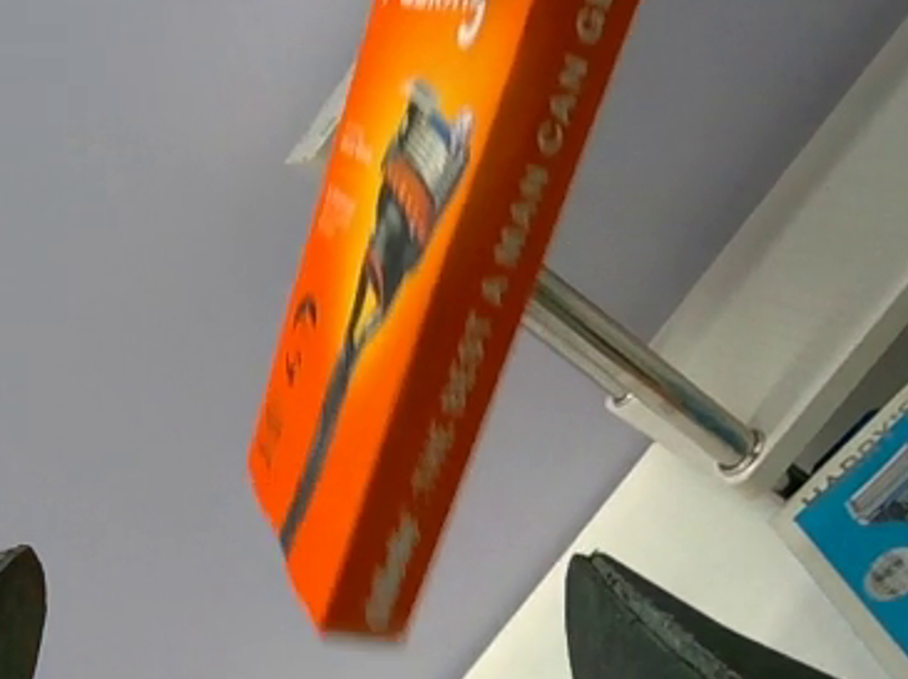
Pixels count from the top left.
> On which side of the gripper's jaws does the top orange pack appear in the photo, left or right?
Right.
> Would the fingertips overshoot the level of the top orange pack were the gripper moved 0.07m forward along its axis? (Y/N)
N.
